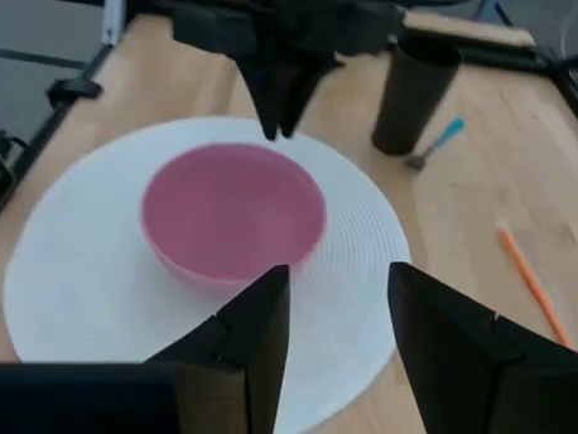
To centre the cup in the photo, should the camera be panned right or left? right
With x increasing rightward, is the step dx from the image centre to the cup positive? yes
